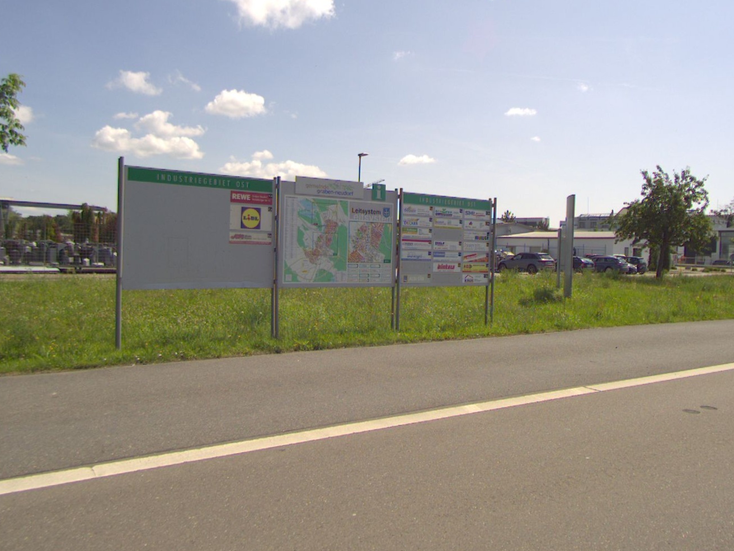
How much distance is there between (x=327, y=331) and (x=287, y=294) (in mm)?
2794

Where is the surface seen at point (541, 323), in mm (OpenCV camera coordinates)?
(3859, 1018, 12402)

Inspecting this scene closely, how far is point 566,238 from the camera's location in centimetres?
1622

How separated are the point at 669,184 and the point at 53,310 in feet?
89.5

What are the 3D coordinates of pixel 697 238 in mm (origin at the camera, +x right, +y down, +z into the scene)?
(16024, -1759, 27402)

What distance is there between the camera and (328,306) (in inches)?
467

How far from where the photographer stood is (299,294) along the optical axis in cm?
1266

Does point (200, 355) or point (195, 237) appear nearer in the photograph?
point (200, 355)

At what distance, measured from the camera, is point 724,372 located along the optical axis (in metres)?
7.73

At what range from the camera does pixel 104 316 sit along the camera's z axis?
949 cm

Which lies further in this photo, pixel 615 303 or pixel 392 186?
pixel 615 303

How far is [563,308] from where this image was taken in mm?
13788

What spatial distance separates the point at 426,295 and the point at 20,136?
30.5 ft

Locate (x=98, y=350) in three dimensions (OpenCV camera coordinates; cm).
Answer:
(-379, 102, 766)

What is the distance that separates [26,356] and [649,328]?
1195 centimetres

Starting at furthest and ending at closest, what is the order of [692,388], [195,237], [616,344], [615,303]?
[615,303] > [616,344] > [195,237] > [692,388]

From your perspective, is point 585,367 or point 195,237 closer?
point 585,367

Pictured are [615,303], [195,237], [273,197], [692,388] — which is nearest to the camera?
[692,388]

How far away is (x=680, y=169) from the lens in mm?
28062

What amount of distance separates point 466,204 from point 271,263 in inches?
183

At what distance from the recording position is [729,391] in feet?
22.1

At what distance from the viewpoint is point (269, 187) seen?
9.42 metres

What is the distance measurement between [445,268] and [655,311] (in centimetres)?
737
